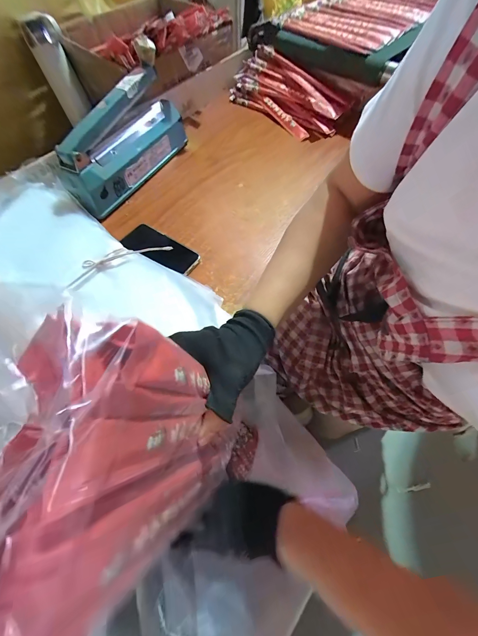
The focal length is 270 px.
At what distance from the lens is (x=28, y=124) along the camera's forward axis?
0.752 meters

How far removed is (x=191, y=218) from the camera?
1.762ft

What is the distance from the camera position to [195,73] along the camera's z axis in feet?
2.162

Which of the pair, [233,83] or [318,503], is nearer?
[318,503]

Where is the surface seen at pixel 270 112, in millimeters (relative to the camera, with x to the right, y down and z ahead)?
(81, -529, 692)

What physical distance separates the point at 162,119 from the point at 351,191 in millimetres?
484

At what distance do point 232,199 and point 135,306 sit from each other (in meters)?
0.300

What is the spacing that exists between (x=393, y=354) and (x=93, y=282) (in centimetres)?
43.5

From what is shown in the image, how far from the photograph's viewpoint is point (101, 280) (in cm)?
44.3

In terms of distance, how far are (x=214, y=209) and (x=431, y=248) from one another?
16.77 inches

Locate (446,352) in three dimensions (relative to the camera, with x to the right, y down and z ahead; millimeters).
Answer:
(152, 25, 196)

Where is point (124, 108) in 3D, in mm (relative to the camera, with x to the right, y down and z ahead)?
(-216, -394, 506)

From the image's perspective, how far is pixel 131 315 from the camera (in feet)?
1.471

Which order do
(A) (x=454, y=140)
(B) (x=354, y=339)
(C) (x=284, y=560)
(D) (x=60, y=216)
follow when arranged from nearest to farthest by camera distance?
(A) (x=454, y=140) → (C) (x=284, y=560) → (B) (x=354, y=339) → (D) (x=60, y=216)

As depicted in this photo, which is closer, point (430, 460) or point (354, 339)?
point (354, 339)

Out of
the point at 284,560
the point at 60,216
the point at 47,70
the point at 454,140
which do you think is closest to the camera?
the point at 454,140

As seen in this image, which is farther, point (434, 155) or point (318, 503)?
point (318, 503)

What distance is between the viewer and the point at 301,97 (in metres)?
0.671

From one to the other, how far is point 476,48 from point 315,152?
1.759 feet

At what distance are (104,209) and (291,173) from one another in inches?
15.88

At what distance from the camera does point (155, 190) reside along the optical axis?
0.564m

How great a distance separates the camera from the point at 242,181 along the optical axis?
587 mm

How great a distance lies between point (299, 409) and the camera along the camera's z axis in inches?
27.79
